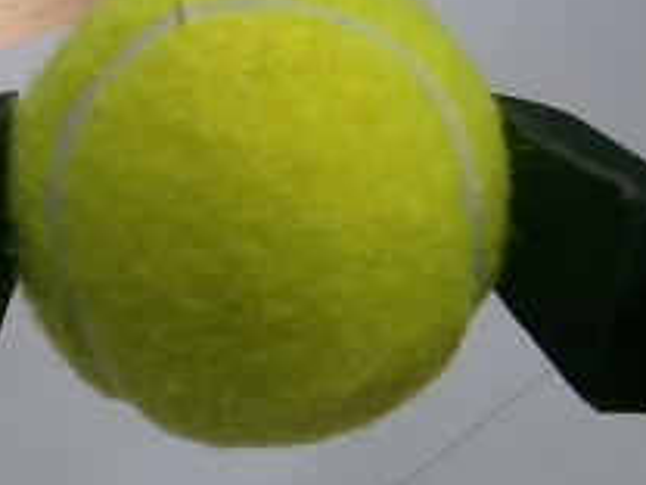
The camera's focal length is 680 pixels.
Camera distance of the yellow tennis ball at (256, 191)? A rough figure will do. 8 cm
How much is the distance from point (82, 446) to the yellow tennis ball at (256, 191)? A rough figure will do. 21 cm
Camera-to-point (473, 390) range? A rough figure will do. 30 cm
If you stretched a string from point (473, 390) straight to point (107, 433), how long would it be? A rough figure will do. 15 cm
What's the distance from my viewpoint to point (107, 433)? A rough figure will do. 25 cm
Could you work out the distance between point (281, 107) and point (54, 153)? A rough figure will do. 3 cm
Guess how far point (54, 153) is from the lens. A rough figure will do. 8 cm
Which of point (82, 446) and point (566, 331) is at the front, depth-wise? Point (566, 331)
